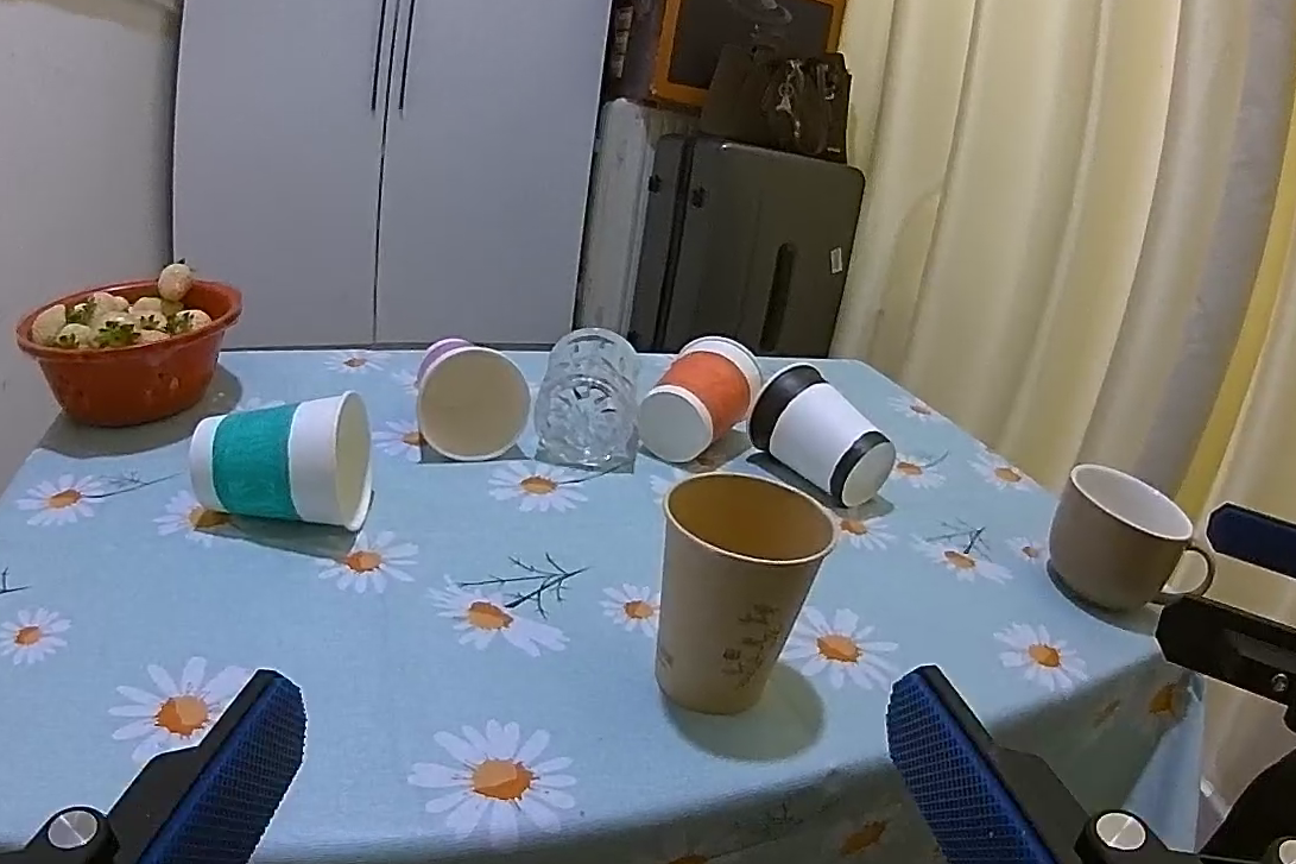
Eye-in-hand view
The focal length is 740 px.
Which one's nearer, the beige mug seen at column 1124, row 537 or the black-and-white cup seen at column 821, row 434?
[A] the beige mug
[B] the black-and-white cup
A

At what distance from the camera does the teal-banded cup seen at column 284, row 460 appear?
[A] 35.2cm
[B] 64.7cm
A

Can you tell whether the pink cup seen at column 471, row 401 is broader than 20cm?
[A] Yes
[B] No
B

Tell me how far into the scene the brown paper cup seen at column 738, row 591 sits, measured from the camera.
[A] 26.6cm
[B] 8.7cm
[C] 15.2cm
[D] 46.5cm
A

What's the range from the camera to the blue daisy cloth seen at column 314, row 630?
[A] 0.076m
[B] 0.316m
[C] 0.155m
B

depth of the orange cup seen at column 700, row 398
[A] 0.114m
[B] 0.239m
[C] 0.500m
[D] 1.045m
C

